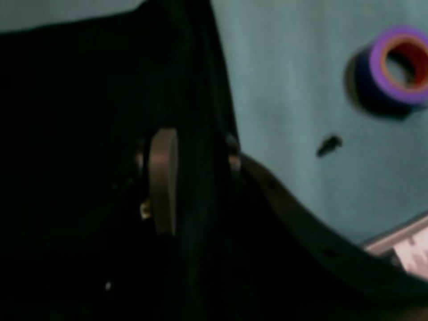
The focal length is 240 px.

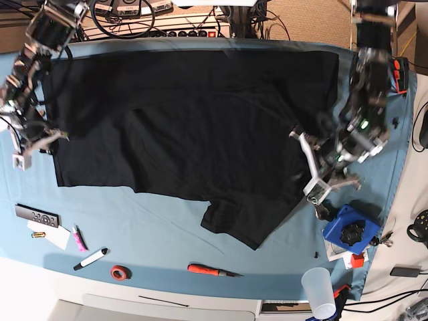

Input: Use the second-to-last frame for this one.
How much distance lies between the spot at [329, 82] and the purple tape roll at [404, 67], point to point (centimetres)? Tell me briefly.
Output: 5.2 cm
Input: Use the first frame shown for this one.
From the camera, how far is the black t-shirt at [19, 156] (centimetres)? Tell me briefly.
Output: 14.2 cm, roughly.
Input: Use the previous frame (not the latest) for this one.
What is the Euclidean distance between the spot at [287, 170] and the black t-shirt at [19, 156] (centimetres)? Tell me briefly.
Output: Close to 17.4 cm.
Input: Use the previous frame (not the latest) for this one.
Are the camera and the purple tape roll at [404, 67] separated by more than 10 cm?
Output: Yes
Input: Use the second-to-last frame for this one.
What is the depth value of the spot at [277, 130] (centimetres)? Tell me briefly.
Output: Roughly 17.4 cm from the viewpoint.
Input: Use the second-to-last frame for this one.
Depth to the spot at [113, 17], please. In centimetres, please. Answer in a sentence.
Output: I'd estimate 16.9 cm.
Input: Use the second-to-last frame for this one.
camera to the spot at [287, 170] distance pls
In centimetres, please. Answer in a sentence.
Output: It's 17.2 cm away.
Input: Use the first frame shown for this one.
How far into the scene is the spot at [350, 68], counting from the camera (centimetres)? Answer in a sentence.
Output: It's roughly 18.3 cm from the lens.
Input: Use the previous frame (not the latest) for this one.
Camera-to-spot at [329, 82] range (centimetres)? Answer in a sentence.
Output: The camera is 18.1 cm from the spot at [329, 82].
